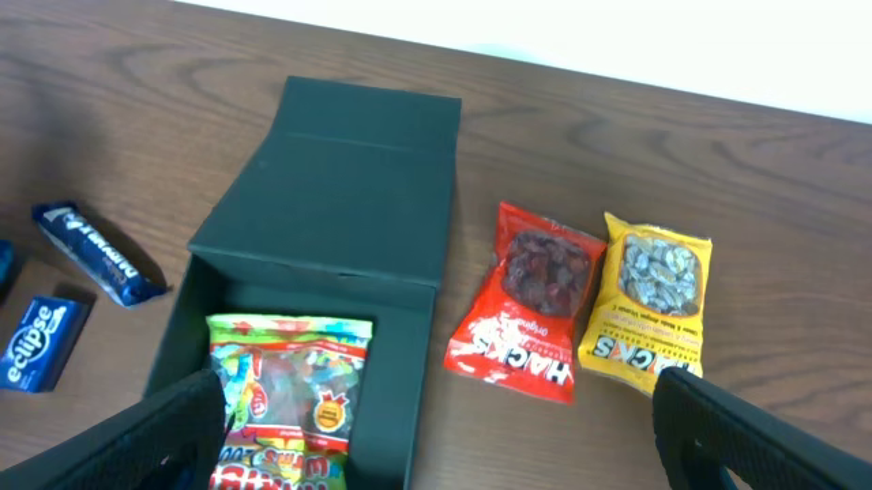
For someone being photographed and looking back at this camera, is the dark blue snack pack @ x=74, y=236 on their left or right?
right
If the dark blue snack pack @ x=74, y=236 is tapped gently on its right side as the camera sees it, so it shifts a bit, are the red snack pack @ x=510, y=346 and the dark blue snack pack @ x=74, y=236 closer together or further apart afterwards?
further apart
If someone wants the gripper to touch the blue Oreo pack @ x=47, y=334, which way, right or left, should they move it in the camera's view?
left
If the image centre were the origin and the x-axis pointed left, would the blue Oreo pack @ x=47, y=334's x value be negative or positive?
positive
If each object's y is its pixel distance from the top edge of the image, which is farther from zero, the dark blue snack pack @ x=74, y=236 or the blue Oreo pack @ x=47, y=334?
the blue Oreo pack
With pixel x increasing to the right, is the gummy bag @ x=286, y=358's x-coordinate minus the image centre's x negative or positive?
negative
